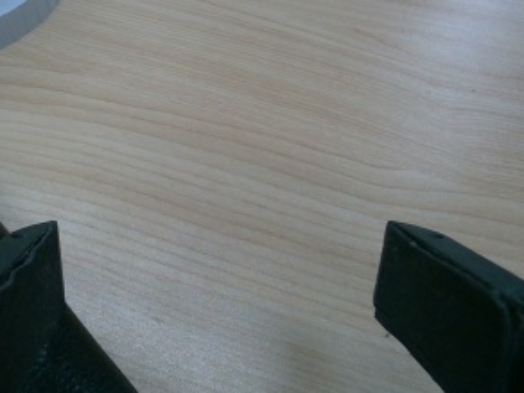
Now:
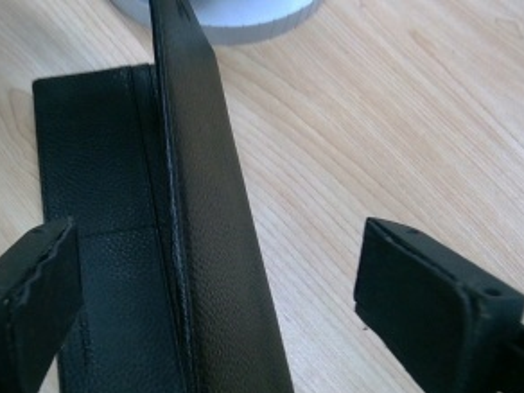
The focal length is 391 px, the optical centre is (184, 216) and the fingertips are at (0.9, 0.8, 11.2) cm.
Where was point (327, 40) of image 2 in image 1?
[80, 21]
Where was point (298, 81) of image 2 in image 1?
[63, 64]
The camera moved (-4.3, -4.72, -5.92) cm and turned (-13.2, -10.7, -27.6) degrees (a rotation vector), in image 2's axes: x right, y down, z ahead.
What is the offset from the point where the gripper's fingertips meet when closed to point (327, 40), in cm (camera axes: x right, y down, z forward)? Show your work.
In image 1: (80, 21)
Lens distortion: small
With the camera's turn undone = (80, 21) rotated by (13.2, 10.7, 27.6) degrees = (283, -117)
Parallax in y = -117 - 40 = -157 px
Pixels from centre = -117 - 216 = -333 px
Depth = (focal length * move down - pixels from centre * move ahead) / parallax = (391 * (-4.72) - (-333) * (-5.92)) / (-157) = (-1845.52 - 1971.36) / (-157) = -3816.88 / (-157) = 24.3 cm
Right of the camera = (x - centre x) * depth / focal length = (327 - 184) * 24.3 / 391 = 8.9 cm
Down from the camera = (y - centre y) * depth / focal length = (40 - 216) * 24.3 / 391 = -10.9 cm
From the fingertips = (right, down, depth) - fingertips = (8.9, -10.9, 24.3) - (0.9, 0.8, 11.2) = (8.0, -11.7, 13.1) cm
Is that point where the fingertips would close? no
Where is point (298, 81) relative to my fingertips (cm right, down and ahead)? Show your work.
In image 1: (63, 64)
Lens distortion: small
With the camera's turn undone = (63, 64) rotated by (13.2, 10.7, 27.6) degrees = (241, -72)
Parallax in y = -72 - 81 = -153 px
Pixels from centre = -72 - 216 = -288 px
Depth = (focal length * move down - pixels from centre * move ahead) / parallax = (391 * (-4.72) - (-288) * (-5.92)) / (-153) = (-1845.52 - 1704.96) / (-153) = -3550.48 / (-153) = 23.2 cm
Right of the camera = (x - centre x) * depth / focal length = (298 - 184) * 23.2 / 391 = 6.8 cm
Down from the camera = (y - centre y) * depth / focal length = (81 - 216) * 23.2 / 391 = -8.0 cm
From the fingertips = (right, down, depth) - fingertips = (6.8, -8.0, 23.2) - (0.9, 0.8, 11.2) = (5.9, -8.8, 12.0) cm
Is that point where the fingertips would close? no
